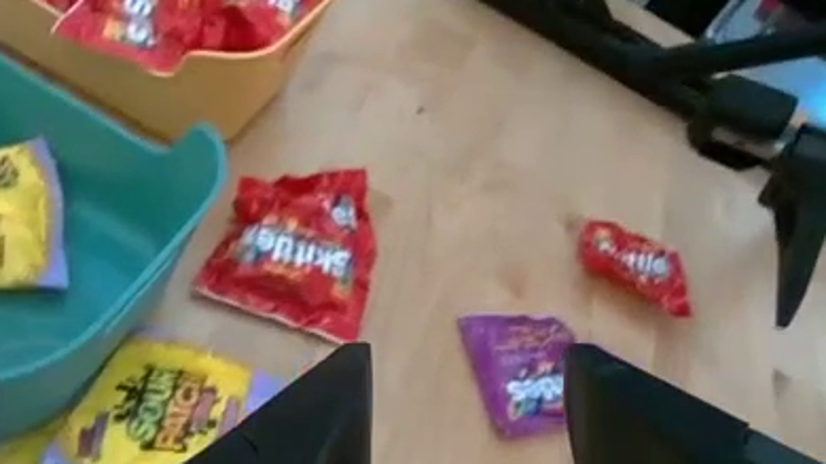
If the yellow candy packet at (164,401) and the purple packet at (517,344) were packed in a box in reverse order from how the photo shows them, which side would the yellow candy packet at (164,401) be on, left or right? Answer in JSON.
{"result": "right"}
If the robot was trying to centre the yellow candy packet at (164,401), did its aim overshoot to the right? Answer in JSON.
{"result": "yes"}
